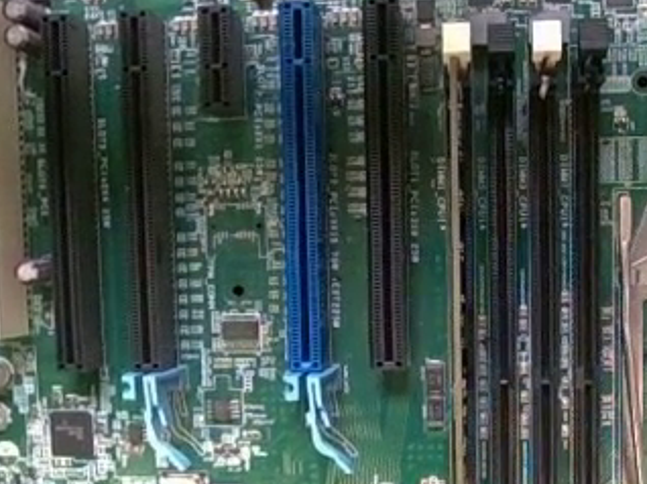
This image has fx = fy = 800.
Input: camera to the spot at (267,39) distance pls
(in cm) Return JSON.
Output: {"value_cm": 21.1}
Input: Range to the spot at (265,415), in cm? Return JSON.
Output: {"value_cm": 20.8}
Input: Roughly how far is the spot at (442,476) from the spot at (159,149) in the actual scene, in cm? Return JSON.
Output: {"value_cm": 11.1}
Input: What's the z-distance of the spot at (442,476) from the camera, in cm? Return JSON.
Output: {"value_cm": 19.9}
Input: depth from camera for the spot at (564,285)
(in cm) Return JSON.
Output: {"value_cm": 19.4}
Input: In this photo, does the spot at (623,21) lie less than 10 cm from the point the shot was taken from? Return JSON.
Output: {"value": false}
